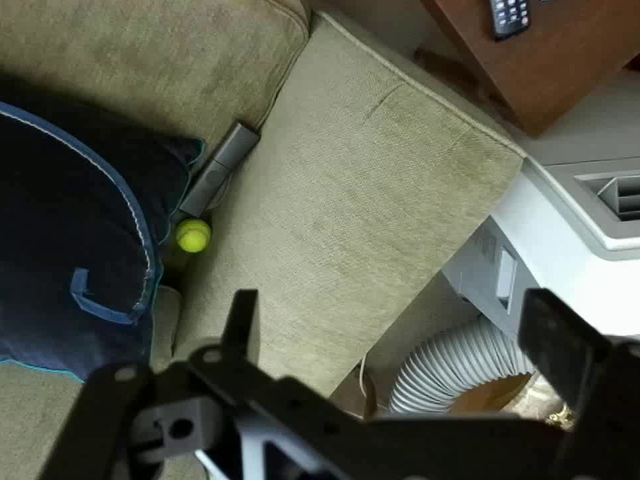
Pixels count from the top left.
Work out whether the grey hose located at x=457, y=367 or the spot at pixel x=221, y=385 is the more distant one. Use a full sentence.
Comparing the grey hose located at x=457, y=367 with the spot at pixel x=221, y=385, the object at greater depth is the grey hose located at x=457, y=367.

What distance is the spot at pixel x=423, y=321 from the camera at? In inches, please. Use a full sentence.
The spot at pixel x=423, y=321 sits 50.0 in from the camera.

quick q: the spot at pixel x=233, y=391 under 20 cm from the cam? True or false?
true

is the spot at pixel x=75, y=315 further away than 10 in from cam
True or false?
true

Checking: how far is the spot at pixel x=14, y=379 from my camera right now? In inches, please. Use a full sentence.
The spot at pixel x=14, y=379 sits 30.1 in from the camera.

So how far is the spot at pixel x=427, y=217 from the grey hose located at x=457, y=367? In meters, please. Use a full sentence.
The direct distance between the spot at pixel x=427, y=217 and the grey hose located at x=457, y=367 works out to 0.531 m.

